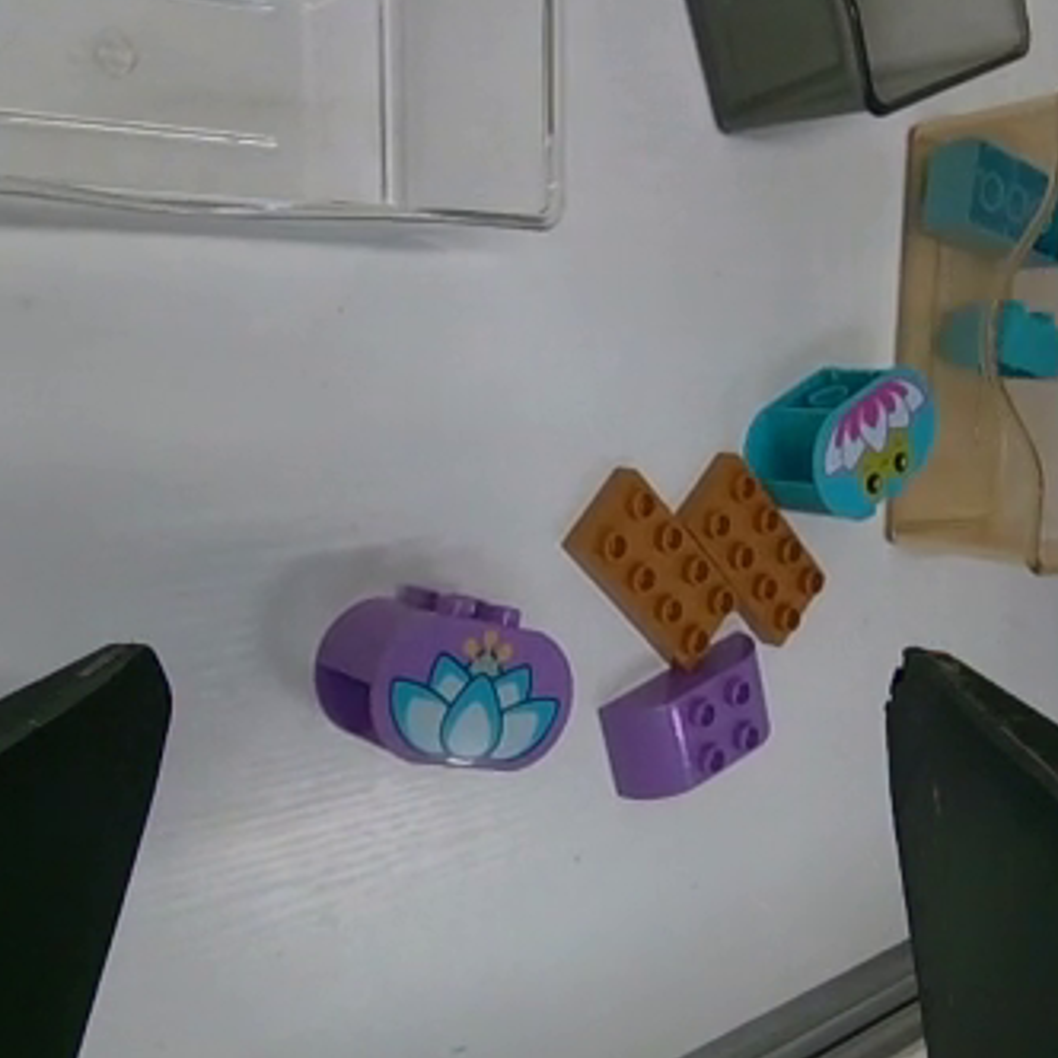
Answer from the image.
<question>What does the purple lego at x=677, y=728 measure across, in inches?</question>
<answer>1.4</answer>
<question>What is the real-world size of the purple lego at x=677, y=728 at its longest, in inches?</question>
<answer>2.1</answer>
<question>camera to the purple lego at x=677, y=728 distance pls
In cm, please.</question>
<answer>38.4</answer>
